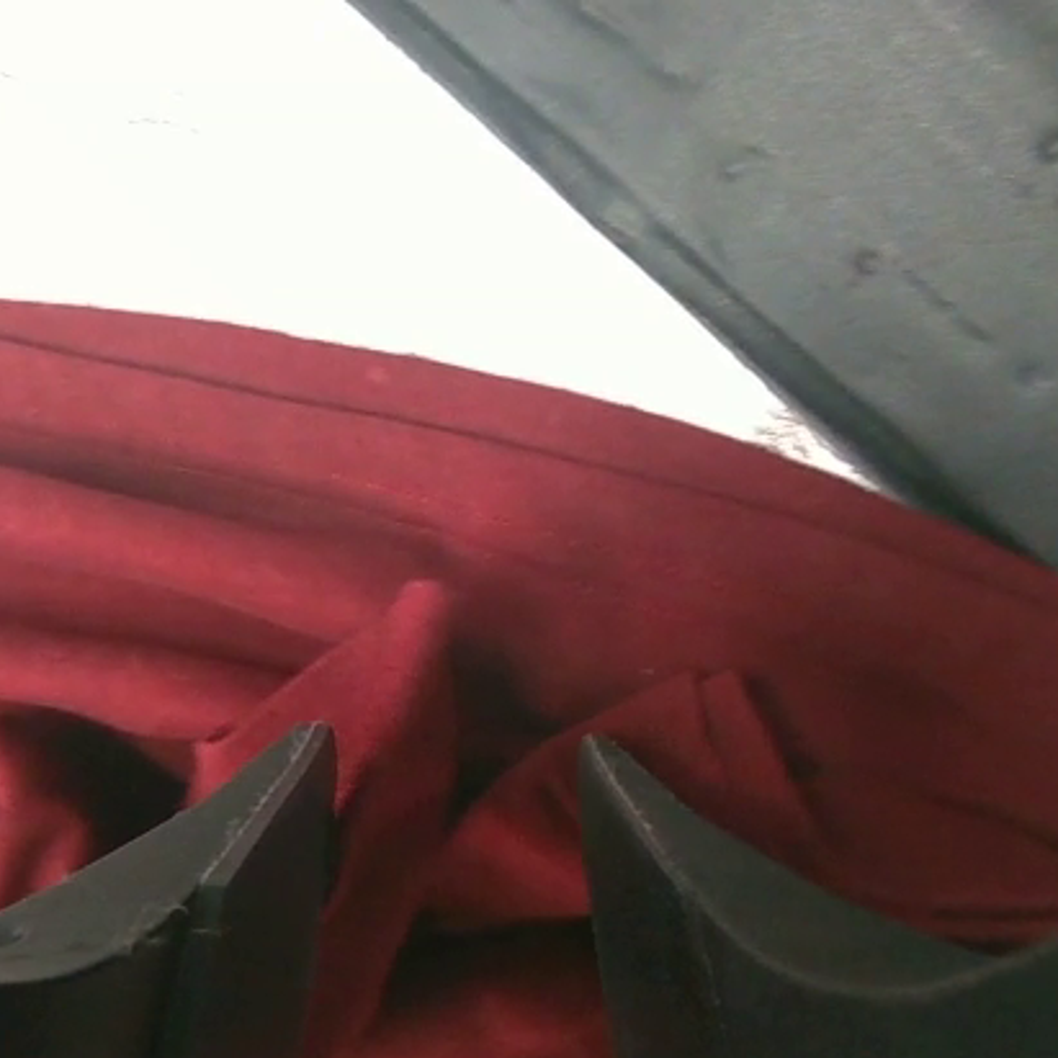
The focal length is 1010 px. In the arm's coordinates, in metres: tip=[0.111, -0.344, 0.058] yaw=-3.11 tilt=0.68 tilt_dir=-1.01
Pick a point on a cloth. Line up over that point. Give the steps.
Cloth: pixel (6, 567)
Going straight down, the gripper lands at: (527, 672)
Error right in the image: about -0.110 m
Error up in the image: about 0.010 m
Image right, in the arm's axes = (cos(yaw), sin(yaw)) = (cos(-3.11), sin(-3.11)) = (-1.000, -0.032)
Image up, in the arm's axes = (-sin(yaw), cos(yaw)) = (0.032, -1.000)
Move = error right * image right + error up * image up = -0.110 * (-1.000, -0.032) + 0.010 * (0.032, -1.000) = (0.110, -0.006) m
New position = tip + move = (0.111, -0.344) + (0.110, -0.006) = (0.221, -0.350) m
Length of the move = sqrt(0.110^2 + (-0.006)^2) = 0.110 m
Lined up before moving (within 0.02 m)? 0.110 >= 0.02, so no
